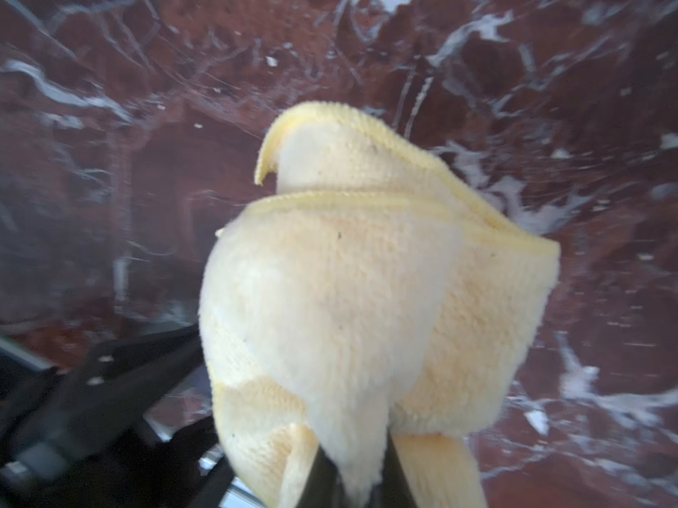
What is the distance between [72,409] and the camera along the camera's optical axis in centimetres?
12.2

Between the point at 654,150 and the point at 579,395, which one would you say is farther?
the point at 579,395

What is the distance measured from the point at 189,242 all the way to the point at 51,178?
0.134 metres

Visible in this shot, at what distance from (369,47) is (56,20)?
0.753 feet

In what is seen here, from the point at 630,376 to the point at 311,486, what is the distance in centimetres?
19.6

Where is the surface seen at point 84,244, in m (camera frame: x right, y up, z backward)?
(-0.210, 0.008, -0.249)

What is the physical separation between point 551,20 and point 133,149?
0.271m

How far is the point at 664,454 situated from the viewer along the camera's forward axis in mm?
155

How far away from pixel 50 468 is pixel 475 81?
0.833 feet

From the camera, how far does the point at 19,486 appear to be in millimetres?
119

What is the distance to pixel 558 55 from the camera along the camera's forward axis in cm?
13.8

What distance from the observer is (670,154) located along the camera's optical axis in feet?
0.432

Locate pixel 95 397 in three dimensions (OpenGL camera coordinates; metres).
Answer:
(-0.103, -0.057, -0.127)

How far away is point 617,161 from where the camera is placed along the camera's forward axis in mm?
138

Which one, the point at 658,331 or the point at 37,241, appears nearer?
the point at 658,331

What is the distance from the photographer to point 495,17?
0.142 meters

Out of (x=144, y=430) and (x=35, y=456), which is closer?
(x=35, y=456)

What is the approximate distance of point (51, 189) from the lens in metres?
0.248

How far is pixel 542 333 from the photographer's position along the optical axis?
162 mm

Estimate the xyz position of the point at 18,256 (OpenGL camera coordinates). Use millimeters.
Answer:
(-288, -2, -274)

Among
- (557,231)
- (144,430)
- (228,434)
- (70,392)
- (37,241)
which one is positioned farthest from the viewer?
(37,241)

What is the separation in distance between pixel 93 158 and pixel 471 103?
10.68 inches

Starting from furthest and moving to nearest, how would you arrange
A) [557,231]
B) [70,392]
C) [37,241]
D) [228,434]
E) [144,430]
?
[37,241] > [144,430] > [557,231] > [70,392] > [228,434]
